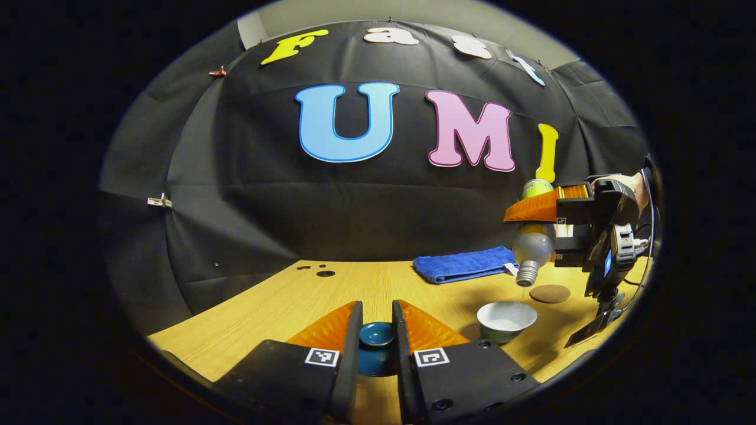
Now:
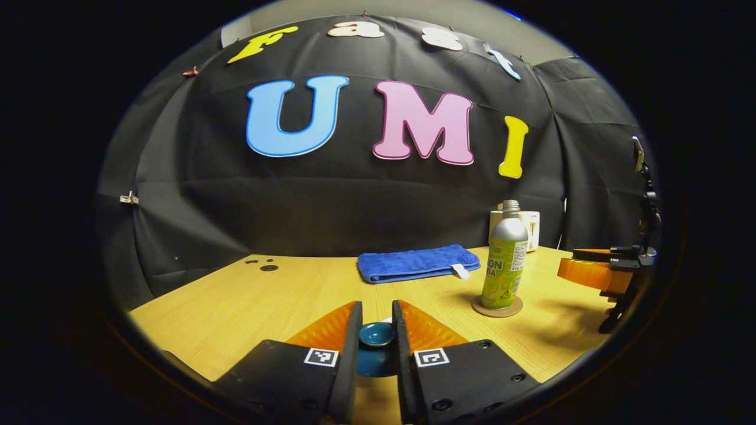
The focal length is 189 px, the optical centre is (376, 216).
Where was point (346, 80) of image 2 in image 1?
[397, 88]
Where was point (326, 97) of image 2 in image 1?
[381, 104]
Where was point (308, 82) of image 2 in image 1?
[360, 88]
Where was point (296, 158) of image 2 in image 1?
[355, 164]
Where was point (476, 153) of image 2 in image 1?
[516, 160]
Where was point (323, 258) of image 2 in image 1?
[378, 263]
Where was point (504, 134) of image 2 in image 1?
[538, 141]
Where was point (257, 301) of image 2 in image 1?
[331, 308]
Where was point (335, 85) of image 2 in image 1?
[387, 92]
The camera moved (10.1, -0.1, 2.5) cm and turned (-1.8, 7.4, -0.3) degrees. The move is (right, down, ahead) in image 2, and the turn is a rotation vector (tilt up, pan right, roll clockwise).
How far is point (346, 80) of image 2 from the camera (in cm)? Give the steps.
Same point in image 1: (397, 88)
Lens distortion: too large to triangulate
Depth ≈ 44.4 cm
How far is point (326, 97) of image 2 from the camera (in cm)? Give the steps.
Same point in image 1: (381, 104)
Lens distortion: too large to triangulate
Depth ≈ 45.0 cm
